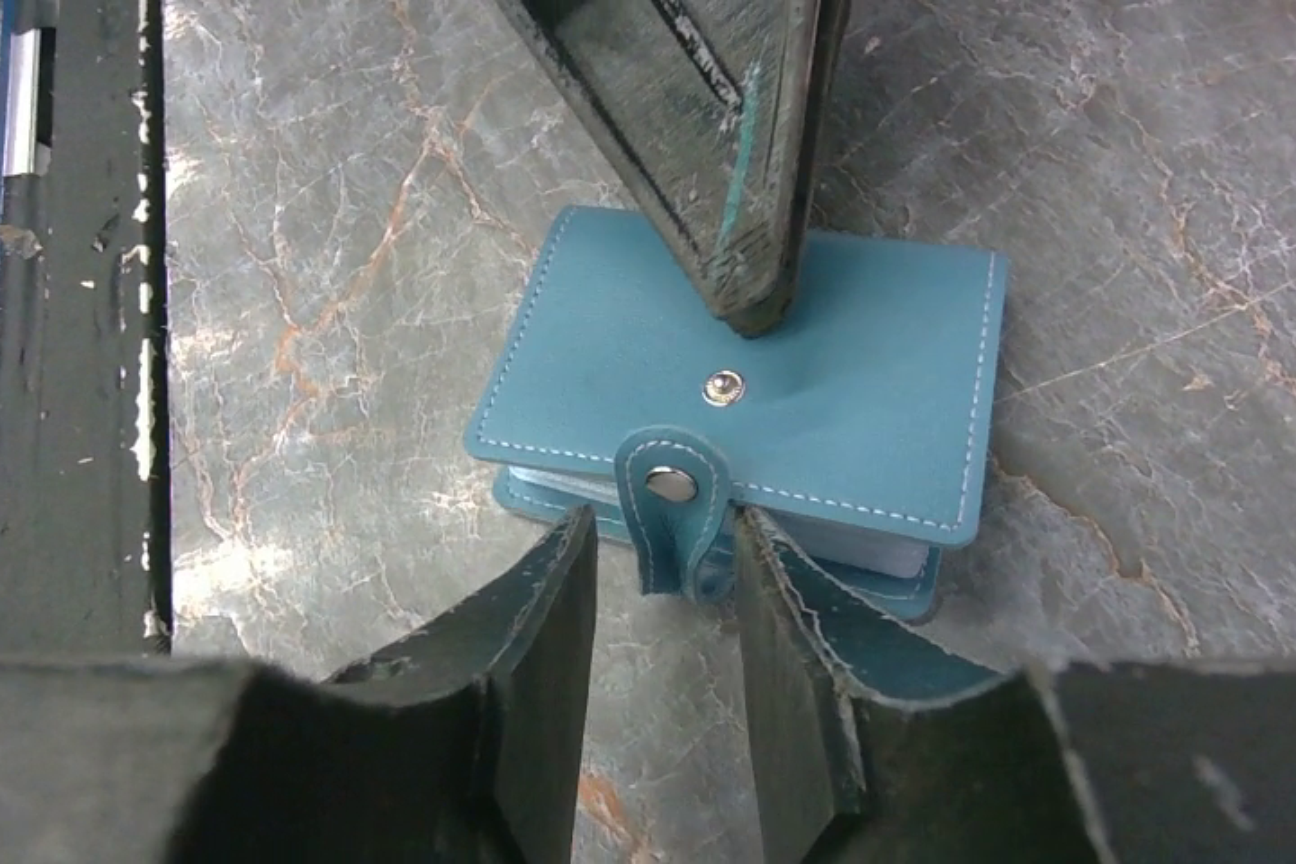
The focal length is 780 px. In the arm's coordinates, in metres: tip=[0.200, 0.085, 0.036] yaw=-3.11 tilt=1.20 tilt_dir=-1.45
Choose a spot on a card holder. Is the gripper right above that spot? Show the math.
Card holder: at (859, 418)
Going straight down, the gripper lands at: (664, 522)
Gap right in the image ~ 0.038 m
Gap up in the image ~ 0.019 m
Image right, in the arm's axes = (cos(yaw), sin(yaw)) = (cos(-3.11), sin(-3.11)) = (-1.000, -0.032)
Image up, in the arm's axes = (-sin(yaw), cos(yaw)) = (0.032, -1.000)
Move = gap right * image right + gap up * image up = 0.038 * (-1.000, -0.032) + 0.019 * (0.032, -1.000) = (-0.037, -0.020) m
New position = tip + move = (0.200, 0.085) + (-0.037, -0.020) = (0.163, 0.065) m
Length of the move = sqrt((-0.037)**2 + (-0.020)**2) = 0.042 m
Lined up (within 0.02 m)? 0.042 >= 0.02, so no
